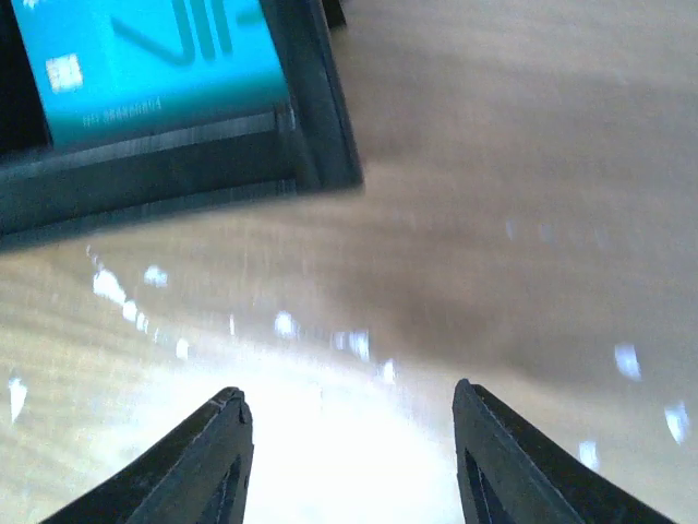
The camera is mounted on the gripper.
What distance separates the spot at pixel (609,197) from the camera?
Approximately 0.12 meters.

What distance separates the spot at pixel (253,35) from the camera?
Approximately 0.12 meters.

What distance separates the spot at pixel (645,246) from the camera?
Approximately 0.12 meters.

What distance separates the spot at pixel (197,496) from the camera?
Approximately 0.07 meters.

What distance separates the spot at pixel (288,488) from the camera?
Approximately 0.15 meters.

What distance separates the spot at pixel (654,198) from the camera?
Approximately 0.12 meters.

